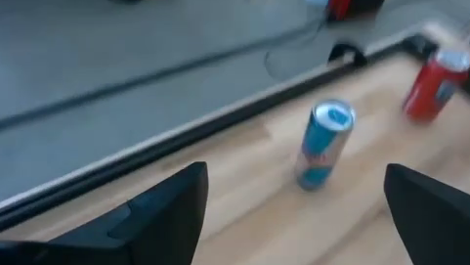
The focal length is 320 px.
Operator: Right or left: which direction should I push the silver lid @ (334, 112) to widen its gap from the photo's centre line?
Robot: right
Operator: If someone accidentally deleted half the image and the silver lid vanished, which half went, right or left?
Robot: right
